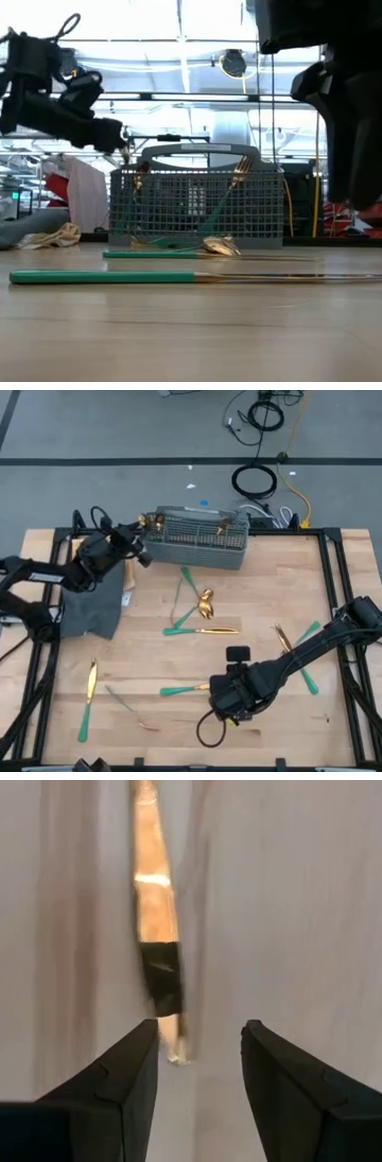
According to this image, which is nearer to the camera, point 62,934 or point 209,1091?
point 62,934

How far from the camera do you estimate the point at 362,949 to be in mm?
180

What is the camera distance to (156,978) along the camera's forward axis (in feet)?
0.49

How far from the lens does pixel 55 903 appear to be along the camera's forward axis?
0.440ft

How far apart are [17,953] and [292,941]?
0.12 metres

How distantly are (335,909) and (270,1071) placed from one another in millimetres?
116

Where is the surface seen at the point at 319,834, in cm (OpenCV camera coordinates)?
(6.0, -6.4, 16.4)

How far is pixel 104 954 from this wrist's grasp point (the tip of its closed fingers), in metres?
0.06

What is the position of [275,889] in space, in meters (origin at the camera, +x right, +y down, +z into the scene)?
(0.039, -0.038, 0.161)

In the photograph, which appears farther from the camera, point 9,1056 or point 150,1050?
point 9,1056

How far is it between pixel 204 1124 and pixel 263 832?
0.457 feet

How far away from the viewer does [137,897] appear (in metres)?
0.14

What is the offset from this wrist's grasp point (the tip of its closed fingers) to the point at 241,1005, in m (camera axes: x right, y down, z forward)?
(0.021, -0.003, 0.054)

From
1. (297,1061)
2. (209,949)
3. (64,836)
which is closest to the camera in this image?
(297,1061)

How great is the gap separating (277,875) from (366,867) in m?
0.05

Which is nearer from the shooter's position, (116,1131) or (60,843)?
(116,1131)

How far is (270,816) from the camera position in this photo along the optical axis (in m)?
0.16

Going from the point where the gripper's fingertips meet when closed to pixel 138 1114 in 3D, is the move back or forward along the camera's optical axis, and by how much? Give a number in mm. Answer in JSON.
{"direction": "back", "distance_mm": 42}

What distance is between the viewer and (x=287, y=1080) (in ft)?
0.25

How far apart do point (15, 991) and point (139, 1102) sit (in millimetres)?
91

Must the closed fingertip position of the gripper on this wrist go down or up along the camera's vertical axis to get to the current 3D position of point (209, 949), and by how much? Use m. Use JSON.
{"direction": "up", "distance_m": 0.029}

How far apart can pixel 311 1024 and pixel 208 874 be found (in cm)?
9.1

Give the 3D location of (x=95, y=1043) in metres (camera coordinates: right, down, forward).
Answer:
(-0.041, 0.032, 0.146)

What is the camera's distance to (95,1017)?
0.474 ft

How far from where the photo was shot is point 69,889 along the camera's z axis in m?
0.14

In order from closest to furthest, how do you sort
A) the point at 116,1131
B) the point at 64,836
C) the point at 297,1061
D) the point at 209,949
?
the point at 116,1131
the point at 297,1061
the point at 64,836
the point at 209,949

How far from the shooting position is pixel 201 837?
14.8cm
